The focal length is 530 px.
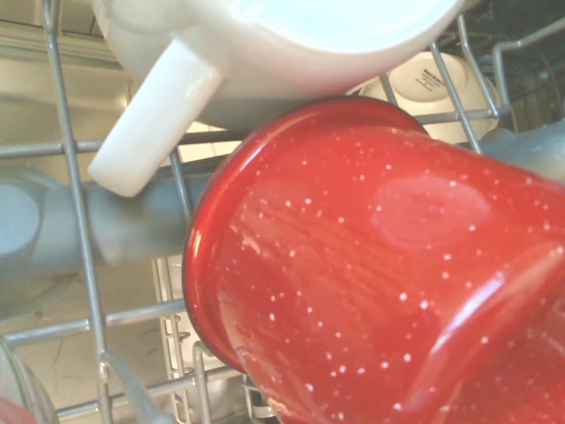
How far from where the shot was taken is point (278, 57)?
0.120 metres

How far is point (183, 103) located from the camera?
0.133 meters

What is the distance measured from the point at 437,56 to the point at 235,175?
15.2 cm

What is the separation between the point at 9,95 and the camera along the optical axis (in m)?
0.444

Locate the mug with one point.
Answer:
(371, 283)

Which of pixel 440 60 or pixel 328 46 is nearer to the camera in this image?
pixel 328 46

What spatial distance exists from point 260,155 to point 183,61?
29mm

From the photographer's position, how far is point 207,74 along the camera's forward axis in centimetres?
13.0

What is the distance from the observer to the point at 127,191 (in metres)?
0.151

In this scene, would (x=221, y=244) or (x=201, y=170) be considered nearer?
(x=221, y=244)

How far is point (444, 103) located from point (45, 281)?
46.1 cm

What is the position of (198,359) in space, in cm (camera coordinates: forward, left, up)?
(18.7, 3.2, -5.1)

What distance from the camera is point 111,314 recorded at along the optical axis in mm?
156

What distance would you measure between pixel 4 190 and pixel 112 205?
0.102 ft

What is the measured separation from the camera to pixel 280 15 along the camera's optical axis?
115 mm

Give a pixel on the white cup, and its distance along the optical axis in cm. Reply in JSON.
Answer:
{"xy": [266, 53], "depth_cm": 11.8}

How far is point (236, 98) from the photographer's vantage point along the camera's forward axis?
143 millimetres

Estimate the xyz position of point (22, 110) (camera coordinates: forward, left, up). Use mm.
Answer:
(449, 225, 88)
